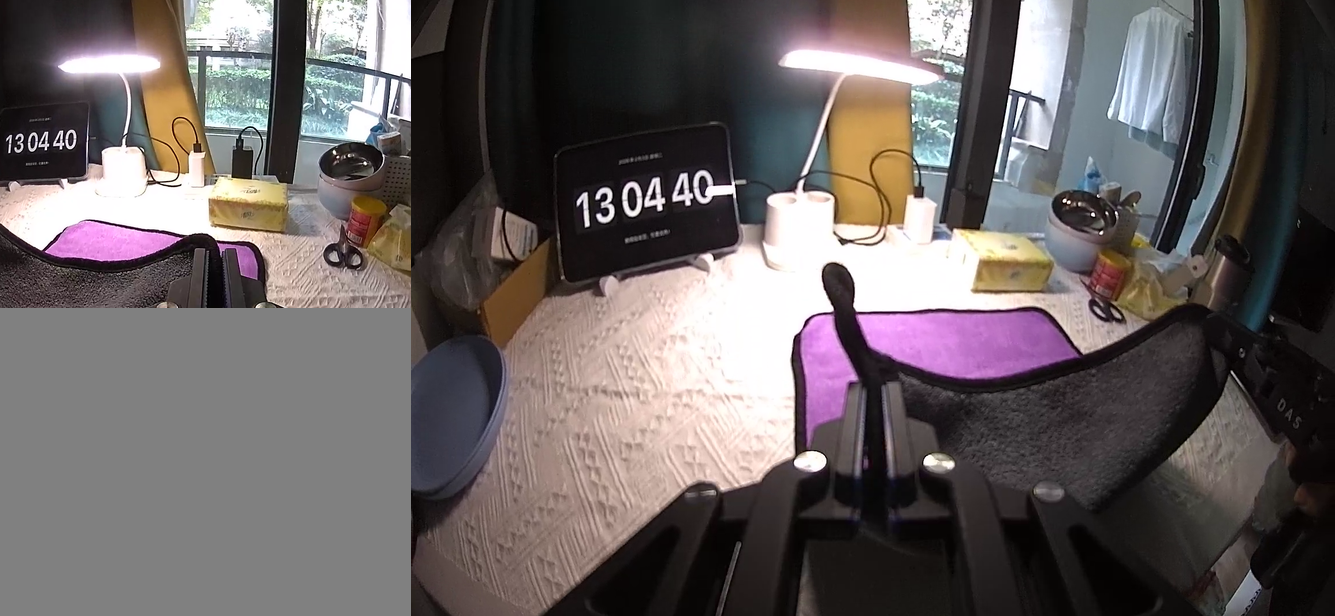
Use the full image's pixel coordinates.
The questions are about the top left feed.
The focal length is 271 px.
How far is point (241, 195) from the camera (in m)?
0.410
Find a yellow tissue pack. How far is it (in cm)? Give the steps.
Pixel: (248, 203)
Edge pixels: (208, 200), (288, 208)
Apparent size = √((288 − 208)² + (208 − 200)²) = 80 px
Actual size ≈ 11.8 cm
Depth = focal length × actual size / apparent size = 271 × 11.8 / 80 = 40.0 cm
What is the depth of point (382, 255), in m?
0.316
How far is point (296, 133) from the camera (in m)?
0.617
